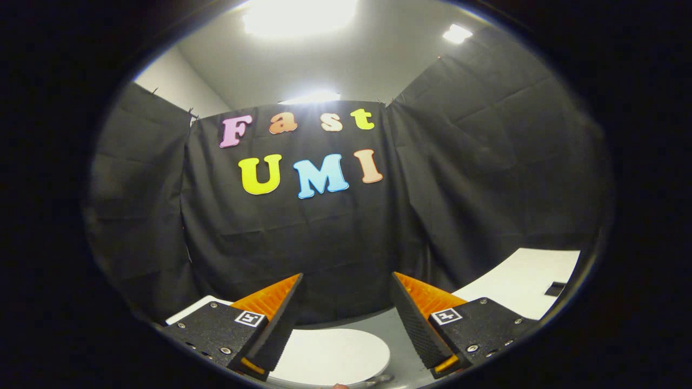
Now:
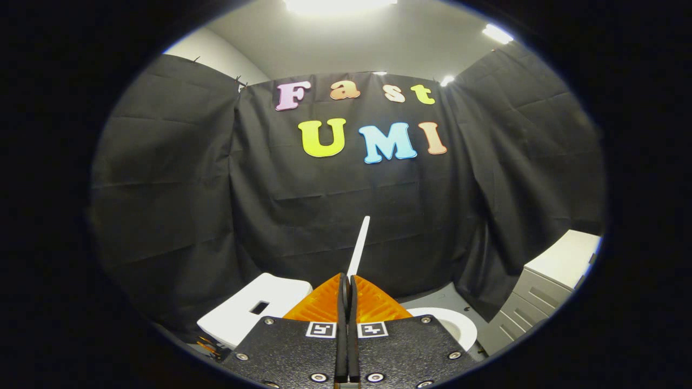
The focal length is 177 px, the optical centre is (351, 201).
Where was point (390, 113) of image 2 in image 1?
[325, 144]
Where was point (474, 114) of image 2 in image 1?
[412, 136]
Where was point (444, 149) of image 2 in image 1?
[380, 176]
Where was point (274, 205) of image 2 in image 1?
[221, 239]
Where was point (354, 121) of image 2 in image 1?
[290, 156]
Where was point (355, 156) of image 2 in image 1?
[290, 192]
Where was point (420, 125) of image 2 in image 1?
[356, 154]
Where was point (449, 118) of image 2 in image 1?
[388, 142]
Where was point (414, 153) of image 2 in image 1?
[346, 185]
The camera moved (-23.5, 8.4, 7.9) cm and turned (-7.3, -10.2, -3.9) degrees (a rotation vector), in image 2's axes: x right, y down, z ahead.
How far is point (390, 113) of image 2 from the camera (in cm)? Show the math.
In image 1: (325, 144)
Lens distortion: too large to triangulate
Depth by eye ≈ 117.8 cm
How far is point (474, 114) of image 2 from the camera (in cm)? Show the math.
In image 1: (412, 136)
Lens distortion: too large to triangulate
Depth by eye ≈ 95.2 cm
